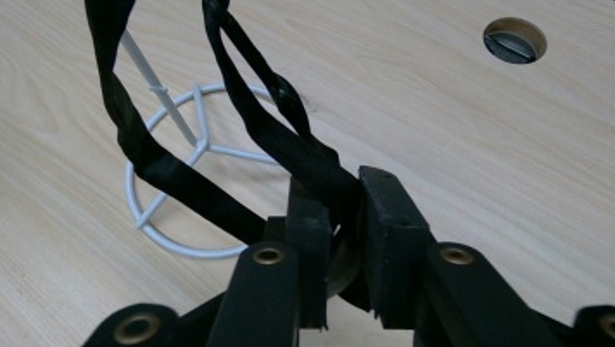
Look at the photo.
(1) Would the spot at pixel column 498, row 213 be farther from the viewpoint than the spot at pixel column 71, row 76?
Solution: no
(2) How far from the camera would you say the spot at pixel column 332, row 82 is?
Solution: 11.7 inches
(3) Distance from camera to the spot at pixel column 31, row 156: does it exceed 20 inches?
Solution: no
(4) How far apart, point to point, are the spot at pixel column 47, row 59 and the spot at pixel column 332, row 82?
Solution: 9.9 inches
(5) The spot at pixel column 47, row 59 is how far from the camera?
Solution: 12.9 inches
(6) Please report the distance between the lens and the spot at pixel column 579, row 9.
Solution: 12.3 inches
